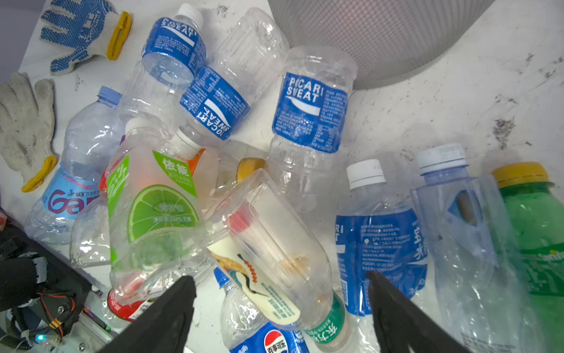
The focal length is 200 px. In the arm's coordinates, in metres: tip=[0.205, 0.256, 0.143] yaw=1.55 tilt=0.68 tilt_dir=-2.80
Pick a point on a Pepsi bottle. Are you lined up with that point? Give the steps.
Pepsi bottle: at (265, 333)
Spot straight below the gripper: (292, 261)
Offset right in the picture ≈ -0.039 m
Offset up in the picture ≈ -0.077 m
Picture right, in the arm's axes = (cos(yaw), sin(yaw)) = (cos(1.55), sin(1.55)) = (0.021, 1.000)
Picture up, in the arm's axes = (-sin(yaw), cos(yaw)) = (-1.000, 0.021)
Move = offset right * picture right + offset up * picture up = -0.039 * (0.021, 1.000) + (-0.077) * (-1.000, 0.021) = (0.076, -0.041) m
New position = tip + move = (0.205, 0.256) + (0.076, -0.041) = (0.281, 0.215) m
Length of the move = sqrt(0.076^2 + (-0.041)^2) = 0.086 m
Lined up (within 0.02 m)? 0.086 >= 0.02, so no
